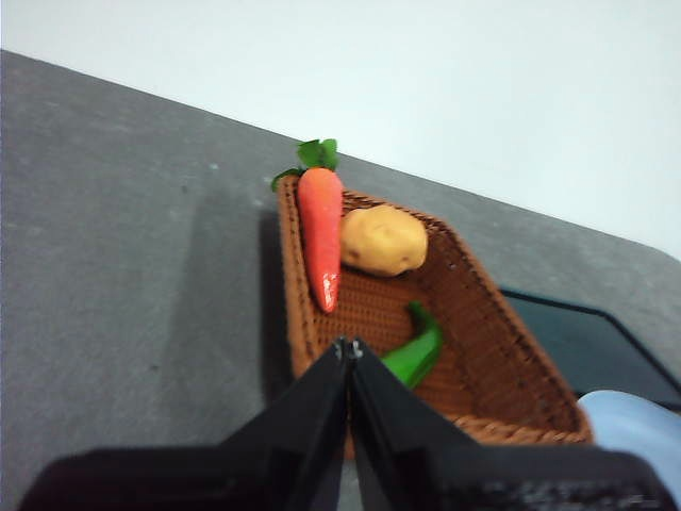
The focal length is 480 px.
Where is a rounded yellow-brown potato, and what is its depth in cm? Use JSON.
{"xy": [384, 242], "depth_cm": 42.2}
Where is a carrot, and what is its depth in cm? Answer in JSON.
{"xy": [320, 186], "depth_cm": 41.9}
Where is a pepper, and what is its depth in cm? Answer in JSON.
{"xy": [412, 361], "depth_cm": 32.1}
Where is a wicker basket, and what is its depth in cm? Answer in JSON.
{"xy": [495, 383], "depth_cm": 35.7}
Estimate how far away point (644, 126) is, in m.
0.877
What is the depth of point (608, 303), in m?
0.667
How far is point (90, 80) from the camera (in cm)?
62.6
